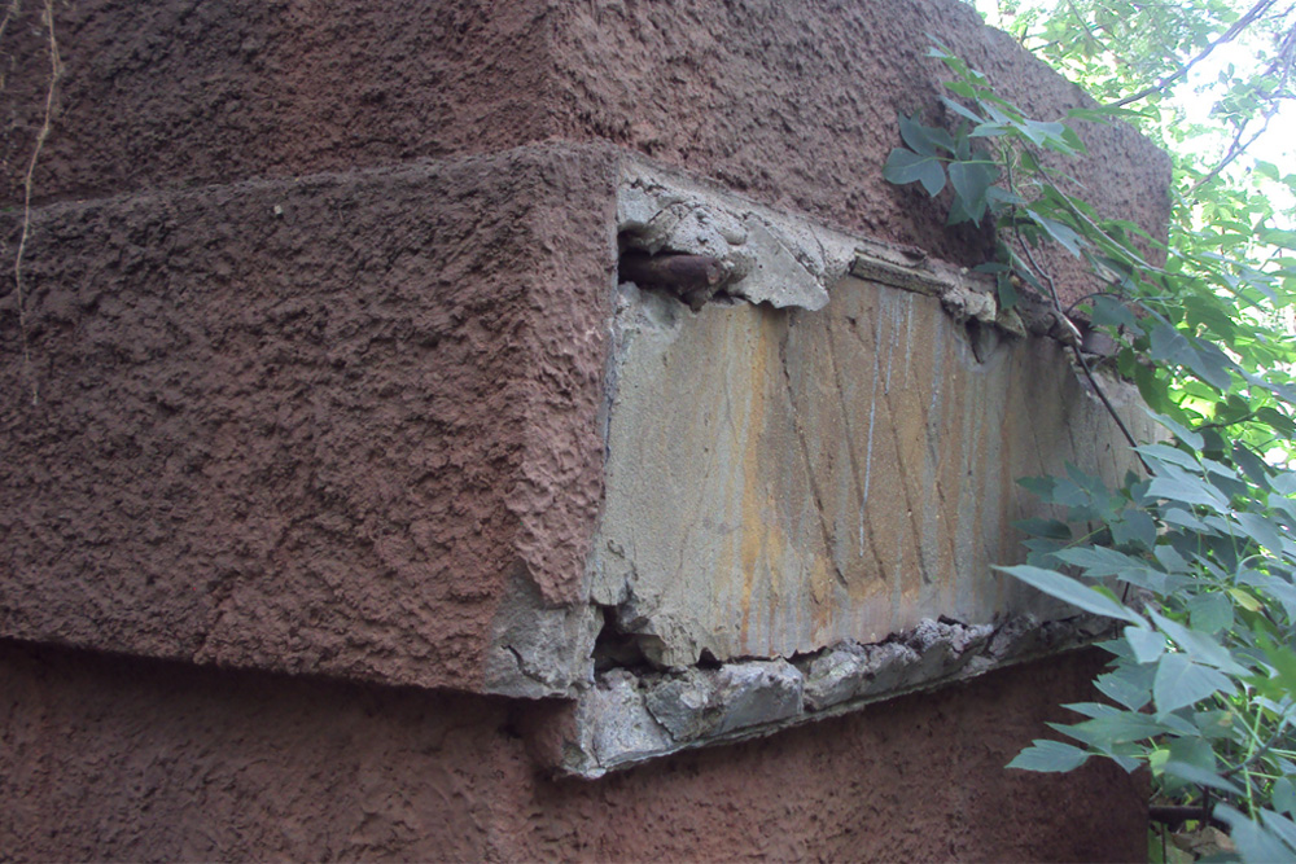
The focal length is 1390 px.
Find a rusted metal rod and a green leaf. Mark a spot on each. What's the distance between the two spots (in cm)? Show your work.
Rusted metal rod: pixel (673, 271), depth ≈ 103.0 cm
Green leaf: pixel (1072, 592), depth ≈ 86.4 cm
Gap in the image plane ≈ 32.8 cm
Depth gap = 103.0 - 86.4 = 16.6 cm
Total distance = √(gap in the image plane² + depth gap²) = √(32.8² + 16.6²) = 36.8 cm
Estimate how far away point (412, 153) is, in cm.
102.3
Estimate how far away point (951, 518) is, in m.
1.340
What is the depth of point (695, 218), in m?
1.050
